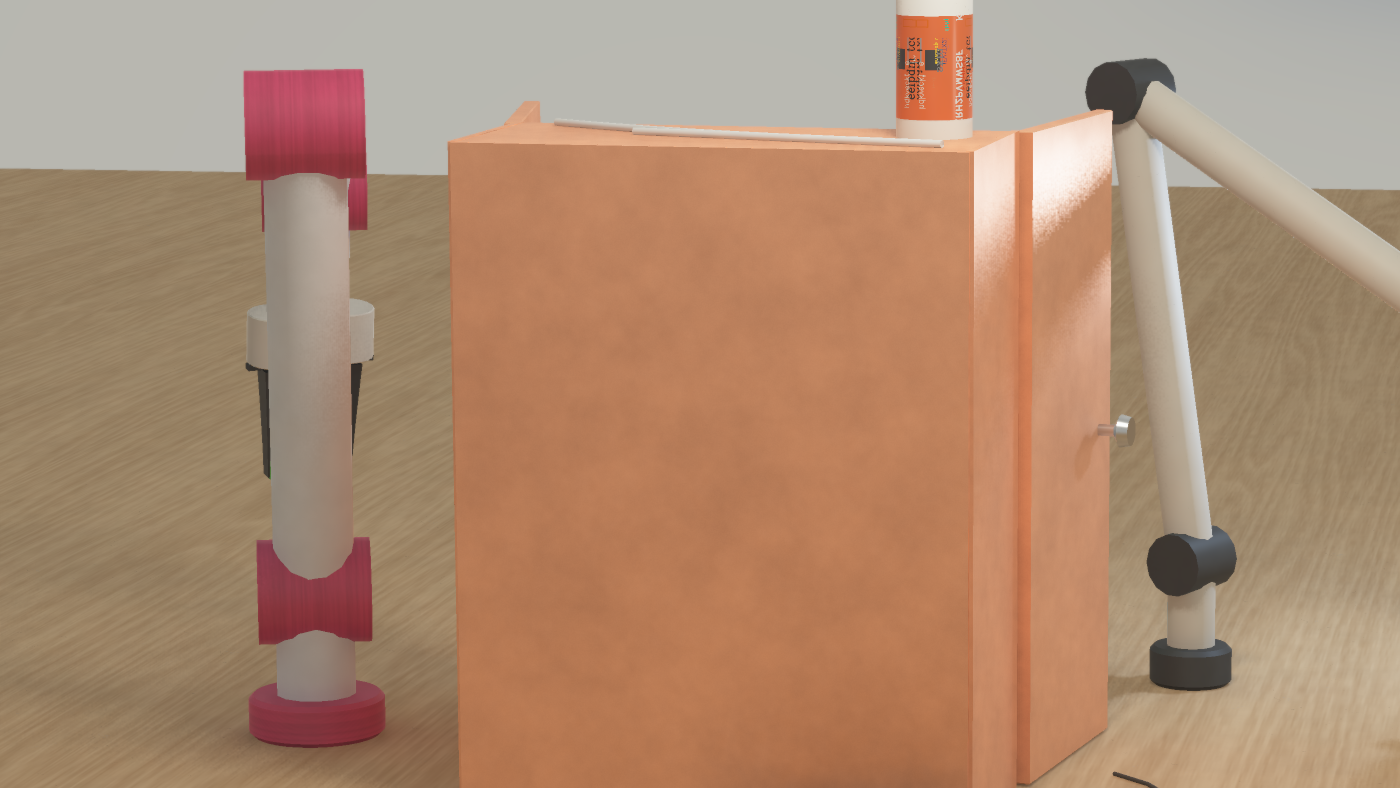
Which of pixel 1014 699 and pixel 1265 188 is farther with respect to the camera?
pixel 1265 188

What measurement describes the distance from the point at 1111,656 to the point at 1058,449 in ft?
1.615

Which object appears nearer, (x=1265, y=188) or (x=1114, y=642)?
(x=1265, y=188)

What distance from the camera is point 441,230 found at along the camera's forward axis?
23.021ft

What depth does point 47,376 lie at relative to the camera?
539.1 cm

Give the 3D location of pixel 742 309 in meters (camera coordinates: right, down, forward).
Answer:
(0.032, -0.064, 3.032)

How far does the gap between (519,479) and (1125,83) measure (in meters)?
0.728

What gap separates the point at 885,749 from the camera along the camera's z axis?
305.5 centimetres

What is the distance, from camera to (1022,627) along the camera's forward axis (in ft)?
10.467

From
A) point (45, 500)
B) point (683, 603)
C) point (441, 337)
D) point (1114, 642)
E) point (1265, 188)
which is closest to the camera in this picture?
point (683, 603)

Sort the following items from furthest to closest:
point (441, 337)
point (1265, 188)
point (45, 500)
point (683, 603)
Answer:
point (441, 337) > point (45, 500) > point (1265, 188) > point (683, 603)

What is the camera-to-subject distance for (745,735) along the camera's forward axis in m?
3.084

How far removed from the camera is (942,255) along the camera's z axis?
9.785 ft

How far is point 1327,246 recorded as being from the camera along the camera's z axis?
3.391 m

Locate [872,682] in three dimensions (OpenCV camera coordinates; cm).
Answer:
(13.2, 22.0, 304.9)

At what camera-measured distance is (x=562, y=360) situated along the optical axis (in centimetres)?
307.8

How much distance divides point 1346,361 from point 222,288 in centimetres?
183.9

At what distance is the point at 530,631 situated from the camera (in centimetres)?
312.0

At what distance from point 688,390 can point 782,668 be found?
22.6 centimetres

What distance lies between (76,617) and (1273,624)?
115.3cm

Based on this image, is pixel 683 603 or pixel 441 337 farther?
pixel 441 337

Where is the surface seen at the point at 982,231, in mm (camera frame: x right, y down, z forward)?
(213, -122, 3006)

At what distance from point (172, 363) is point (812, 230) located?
262.1cm
